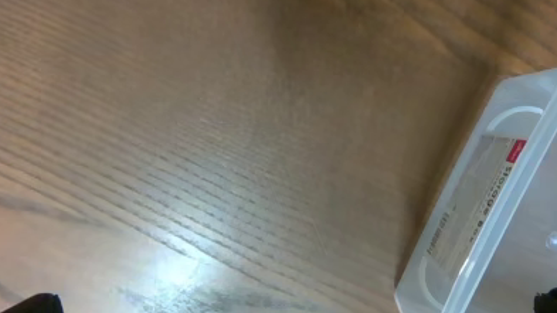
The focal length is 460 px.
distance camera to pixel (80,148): 28.9 cm.
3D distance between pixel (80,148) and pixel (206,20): 10.9 cm.
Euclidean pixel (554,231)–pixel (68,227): 31.4 cm.
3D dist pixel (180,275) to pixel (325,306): 9.5 cm.
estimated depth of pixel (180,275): 29.8 cm.
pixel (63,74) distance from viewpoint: 28.4 cm.
